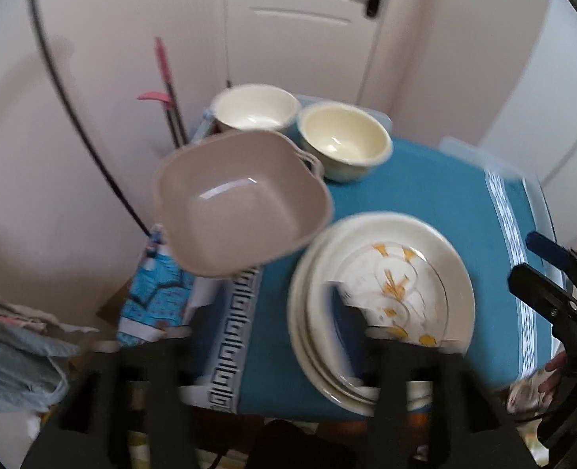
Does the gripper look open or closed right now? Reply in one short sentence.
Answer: The gripper looks open, with a gap between its two dark, blurry fingers.
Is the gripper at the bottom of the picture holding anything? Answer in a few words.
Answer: No, nothing visible
Can you tell me whether the spot at pixel <266, 180> or the spot at pixel <247, 311> is closer to the camera?
Answer: the spot at pixel <247, 311>
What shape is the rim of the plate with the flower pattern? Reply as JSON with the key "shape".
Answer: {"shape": "round"}
Estimate the distance that separates the square bowl at <240, 205> and the spot at pixel <344, 183>. Use cm. No need to be exact. Say it as you would aloud.
Answer: fourteen centimetres
